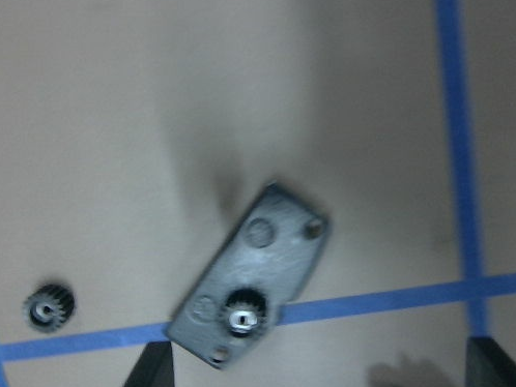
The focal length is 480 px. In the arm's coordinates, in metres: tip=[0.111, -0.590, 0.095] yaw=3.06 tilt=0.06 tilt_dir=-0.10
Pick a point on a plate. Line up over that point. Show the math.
Plate: pixel (250, 275)
Spot straight below the gripper: (315, 269)
Error right in the picture ≈ -0.033 m
Error up in the picture ≈ -0.002 m
Picture right, in the arm's axes = (cos(yaw), sin(yaw)) = (cos(3.06), sin(3.06)) = (-0.997, 0.082)
Picture up, in the arm's axes = (-sin(yaw), cos(yaw)) = (-0.082, -0.997)
Move = error right · picture right + error up · picture up = -0.033 · (-0.997, 0.082) + (-0.002) · (-0.082, -0.997) = (0.033, -0.001) m
Goal = tip + move = (0.111, -0.590) + (0.033, -0.001) = (0.144, -0.591) m
Distance to move = √(0.033² + (-0.001)²) = 0.033 m
Lined up already (within 0.02 m)? 0.033 ≥ 0.02, so no
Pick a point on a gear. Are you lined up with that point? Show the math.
Gear: pixel (49, 305)
Spot straight below the gripper: (315, 269)
Error right in the picture ≈ -0.141 m
Error up in the picture ≈ -0.019 m
Picture right, in the arm's axes = (cos(yaw), sin(yaw)) = (cos(3.06), sin(3.06)) = (-0.997, 0.082)
Picture up, in the arm's axes = (-sin(yaw), cos(yaw)) = (-0.082, -0.997)
Move = error right · picture right + error up · picture up = -0.141 · (-0.997, 0.082) + (-0.019) · (-0.082, -0.997) = (0.142, 0.007) m
Goal = tip + move = (0.111, -0.590) + (0.142, 0.007) = (0.253, -0.583) m
Distance to move = √(0.142² + 0.007²) = 0.142 m
Lined up (within 0.02 m)? 0.142 ≥ 0.02, so no
